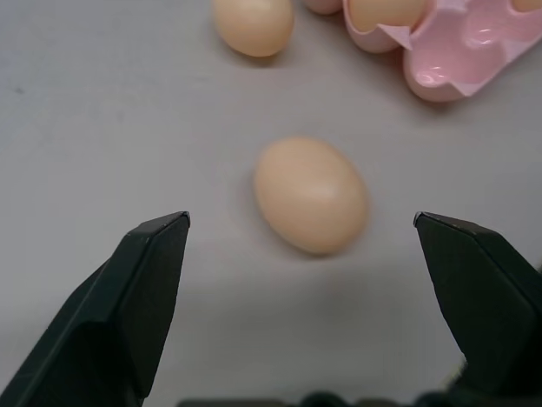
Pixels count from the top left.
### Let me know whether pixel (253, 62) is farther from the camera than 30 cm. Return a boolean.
False

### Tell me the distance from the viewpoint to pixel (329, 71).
In camera coordinates, pixel (329, 71) has a depth of 18.2 cm.

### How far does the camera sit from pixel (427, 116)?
From where the picture was taken, pixel (427, 116) is about 17.6 cm away.

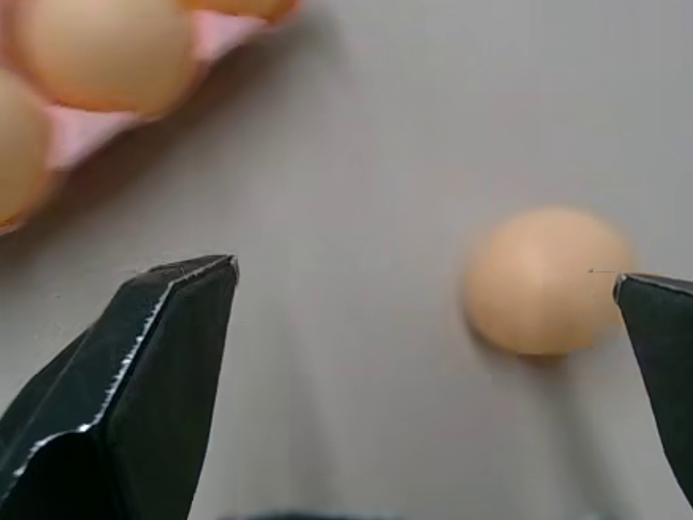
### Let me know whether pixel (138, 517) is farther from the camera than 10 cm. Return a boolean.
False

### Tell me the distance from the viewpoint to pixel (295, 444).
In camera coordinates, pixel (295, 444) has a depth of 13.8 cm.

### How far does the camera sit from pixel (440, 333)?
From where the picture was taken, pixel (440, 333) is about 15.6 cm away.

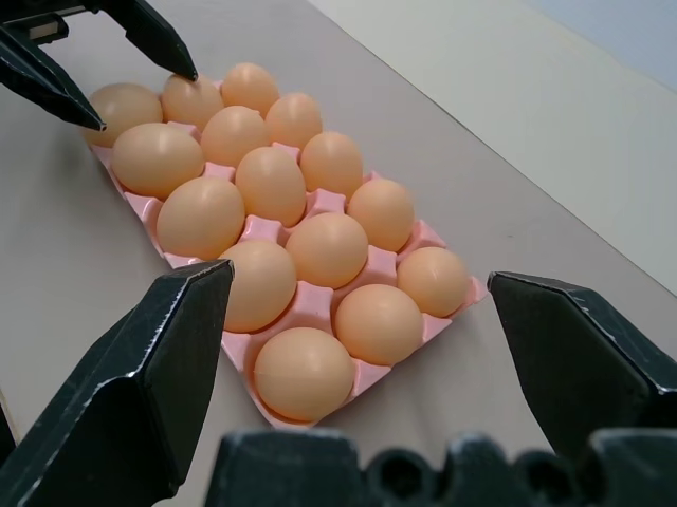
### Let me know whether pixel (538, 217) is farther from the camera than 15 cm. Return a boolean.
True

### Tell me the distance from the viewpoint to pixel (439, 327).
In camera coordinates, pixel (439, 327) has a depth of 20.8 cm.

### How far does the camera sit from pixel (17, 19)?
From where the picture was taken, pixel (17, 19) is about 20.4 cm away.

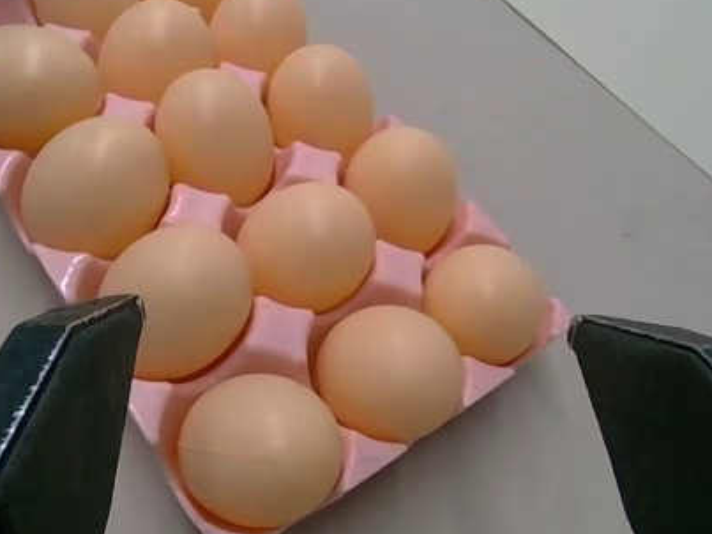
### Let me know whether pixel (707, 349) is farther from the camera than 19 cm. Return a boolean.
False

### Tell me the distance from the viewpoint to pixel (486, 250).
In camera coordinates, pixel (486, 250) has a depth of 22.3 cm.

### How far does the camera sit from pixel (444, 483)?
From where the picture was taken, pixel (444, 483) is about 20.8 cm away.

